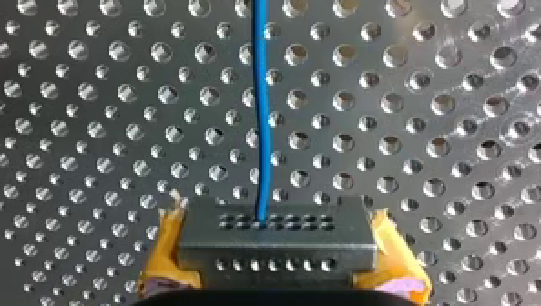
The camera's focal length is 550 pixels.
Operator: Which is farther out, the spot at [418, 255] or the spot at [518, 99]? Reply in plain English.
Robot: Farther: the spot at [418, 255]
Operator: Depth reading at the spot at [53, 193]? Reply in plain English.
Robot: It's roughly 29.4 centimeters from the lens.
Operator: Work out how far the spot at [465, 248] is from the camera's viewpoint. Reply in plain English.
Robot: Roughly 25.6 centimeters from the viewpoint.
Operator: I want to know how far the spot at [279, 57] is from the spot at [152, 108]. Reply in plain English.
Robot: 6.8 centimeters
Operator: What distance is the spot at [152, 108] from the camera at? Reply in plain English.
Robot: Its depth is about 25.7 centimeters.
